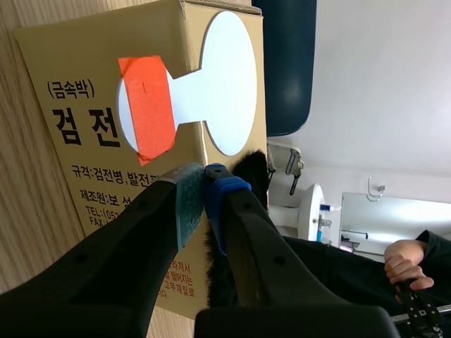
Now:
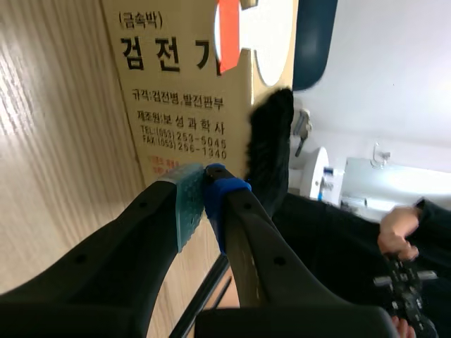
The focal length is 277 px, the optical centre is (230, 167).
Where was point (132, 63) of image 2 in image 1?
[67, 136]
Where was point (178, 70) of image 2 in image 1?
[118, 144]
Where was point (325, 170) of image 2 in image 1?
[322, 206]
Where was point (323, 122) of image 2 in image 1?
[315, 158]
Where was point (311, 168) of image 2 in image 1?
[307, 206]
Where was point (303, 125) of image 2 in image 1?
[295, 163]
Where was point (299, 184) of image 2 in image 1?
[296, 223]
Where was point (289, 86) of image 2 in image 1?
[262, 148]
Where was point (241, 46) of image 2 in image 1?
[177, 123]
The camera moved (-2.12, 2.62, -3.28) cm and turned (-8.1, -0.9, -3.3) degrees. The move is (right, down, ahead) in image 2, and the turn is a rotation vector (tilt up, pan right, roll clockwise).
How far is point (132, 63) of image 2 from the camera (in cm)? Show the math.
Same point in image 1: (67, 136)
Lens distortion: small
Corrected for the turn = (67, 136) rotated by (8.1, 0.9, 3.3) degrees = (71, 86)
Shift in x = 71 - 132 = -61 px
Pixels from centre = 71 - 230 = -159 px
Depth = (focal length * move right - pixels from centre * move ahead) / shift = (277 * (-2.12) - (-159) * (-3.28)) / (-61) = (-587.24 - 521.52) / (-61) = -1108.76 / (-61) = 18.2 cm
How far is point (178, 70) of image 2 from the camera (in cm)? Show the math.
Same point in image 1: (118, 144)
Lens distortion: small
Corrected for the turn = (118, 144) rotated by (8.1, 0.9, 3.3) degrees = (123, 98)
Shift in x = 123 - 178 = -55 px
Pixels from centre = 123 - 230 = -107 px
Depth = (focal length * move right - pixels from centre * move ahead) / shift = (277 * (-2.12) - (-107) * (-3.28)) / (-55) = (-587.24 - 350.96) / (-55) = -938.2 / (-55) = 17.1 cm
